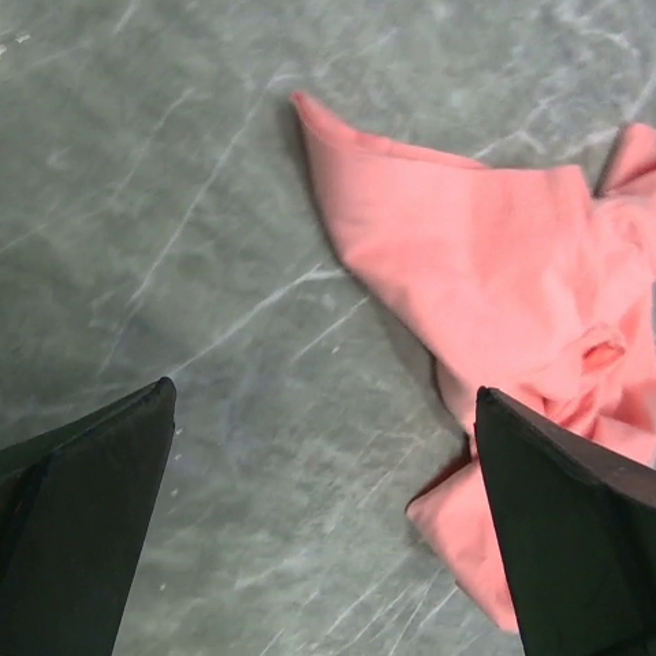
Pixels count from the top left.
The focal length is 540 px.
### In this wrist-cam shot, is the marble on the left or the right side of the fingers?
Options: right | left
left

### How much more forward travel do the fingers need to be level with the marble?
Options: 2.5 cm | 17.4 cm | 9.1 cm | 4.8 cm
4.8 cm

